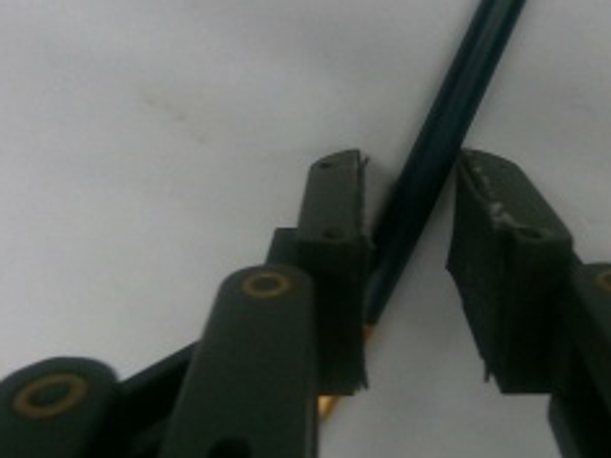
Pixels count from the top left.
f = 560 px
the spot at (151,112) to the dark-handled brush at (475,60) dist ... 61 mm
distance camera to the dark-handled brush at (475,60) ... 93 mm
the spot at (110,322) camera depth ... 129 mm
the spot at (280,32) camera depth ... 100 mm
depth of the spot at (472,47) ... 93 mm
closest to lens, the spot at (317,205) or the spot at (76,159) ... the spot at (317,205)
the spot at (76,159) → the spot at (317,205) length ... 60 mm
